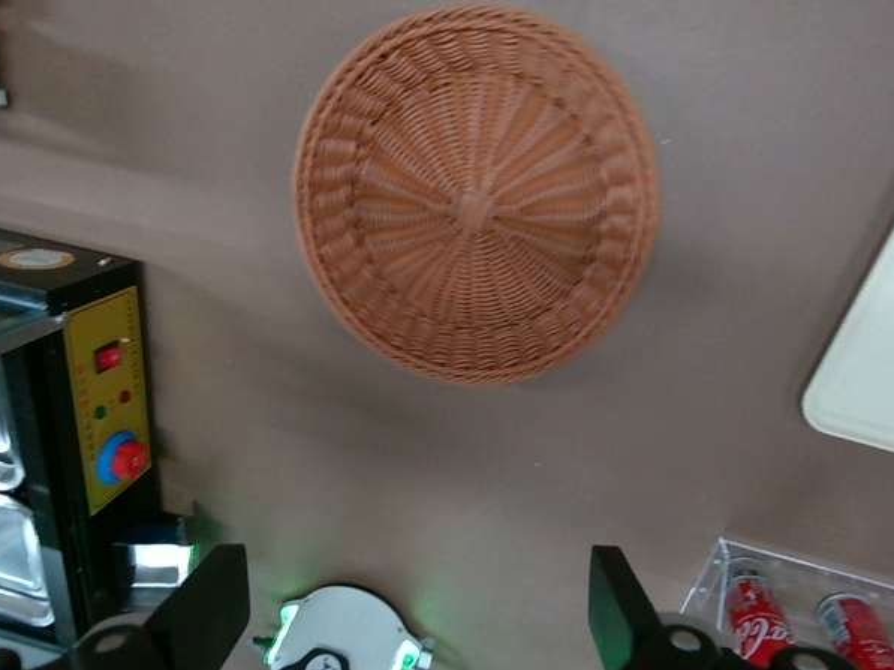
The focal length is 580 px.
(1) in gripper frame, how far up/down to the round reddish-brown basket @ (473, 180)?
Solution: 15.4 centimetres up
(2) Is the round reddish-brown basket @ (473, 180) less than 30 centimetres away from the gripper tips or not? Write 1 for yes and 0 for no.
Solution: 0
